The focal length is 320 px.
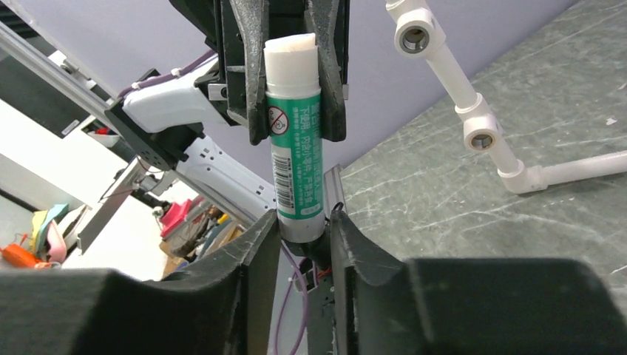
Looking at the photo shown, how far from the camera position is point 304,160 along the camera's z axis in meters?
0.11

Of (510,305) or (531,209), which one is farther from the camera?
(531,209)

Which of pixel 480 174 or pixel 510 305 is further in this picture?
pixel 480 174

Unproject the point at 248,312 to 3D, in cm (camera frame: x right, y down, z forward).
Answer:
(-1.7, 3.3, 7.7)

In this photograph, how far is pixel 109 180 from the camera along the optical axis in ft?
10.42

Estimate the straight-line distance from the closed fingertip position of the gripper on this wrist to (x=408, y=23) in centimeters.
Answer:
23.8

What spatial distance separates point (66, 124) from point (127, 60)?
0.30m

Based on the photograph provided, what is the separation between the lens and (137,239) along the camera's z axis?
2976 millimetres

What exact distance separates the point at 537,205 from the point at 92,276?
51.3cm

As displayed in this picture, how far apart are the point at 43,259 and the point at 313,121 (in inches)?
129.10

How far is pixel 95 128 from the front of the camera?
3408mm

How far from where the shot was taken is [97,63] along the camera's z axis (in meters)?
0.70

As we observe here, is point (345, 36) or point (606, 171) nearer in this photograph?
point (345, 36)

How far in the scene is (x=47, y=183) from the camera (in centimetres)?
268.5

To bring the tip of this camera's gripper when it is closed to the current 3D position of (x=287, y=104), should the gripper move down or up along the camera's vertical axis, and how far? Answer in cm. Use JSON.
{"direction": "up", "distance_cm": 4.1}

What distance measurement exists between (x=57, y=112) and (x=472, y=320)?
1.07 meters

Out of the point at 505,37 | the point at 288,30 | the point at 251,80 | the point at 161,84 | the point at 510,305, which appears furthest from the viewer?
the point at 505,37

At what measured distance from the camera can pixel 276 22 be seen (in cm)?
16.6

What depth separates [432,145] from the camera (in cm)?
66.4

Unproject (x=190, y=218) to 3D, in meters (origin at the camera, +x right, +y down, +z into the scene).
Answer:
(-0.579, 0.191, 1.436)

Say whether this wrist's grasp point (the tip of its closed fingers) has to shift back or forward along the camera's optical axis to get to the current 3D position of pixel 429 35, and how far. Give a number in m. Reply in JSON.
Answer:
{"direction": "forward", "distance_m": 0.154}

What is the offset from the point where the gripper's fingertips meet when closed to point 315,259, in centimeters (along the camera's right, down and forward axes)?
(-0.2, 13.8, 45.5)

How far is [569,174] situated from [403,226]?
25.4 centimetres

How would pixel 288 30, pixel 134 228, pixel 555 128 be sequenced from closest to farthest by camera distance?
pixel 288 30 → pixel 555 128 → pixel 134 228

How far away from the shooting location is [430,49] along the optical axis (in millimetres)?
317

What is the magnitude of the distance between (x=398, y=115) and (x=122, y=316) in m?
0.80

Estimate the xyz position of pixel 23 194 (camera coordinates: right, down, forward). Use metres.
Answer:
(-2.546, 0.162, 2.728)
